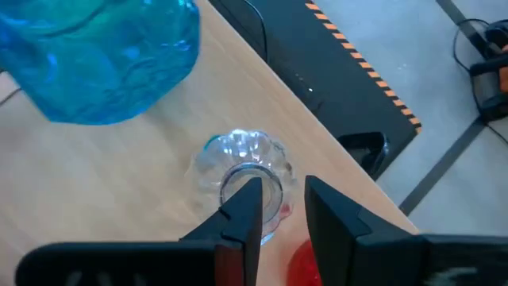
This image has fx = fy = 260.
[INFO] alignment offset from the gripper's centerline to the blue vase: 3 inches left, 2 inches up.
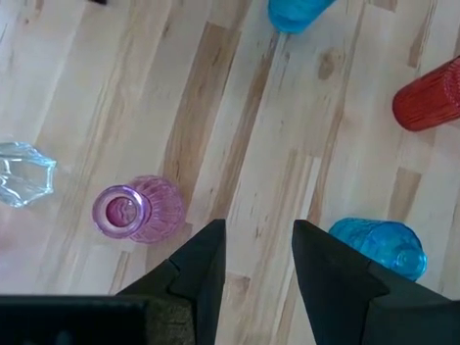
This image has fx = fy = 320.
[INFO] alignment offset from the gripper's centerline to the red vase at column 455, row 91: 8 inches right, 1 inch up.
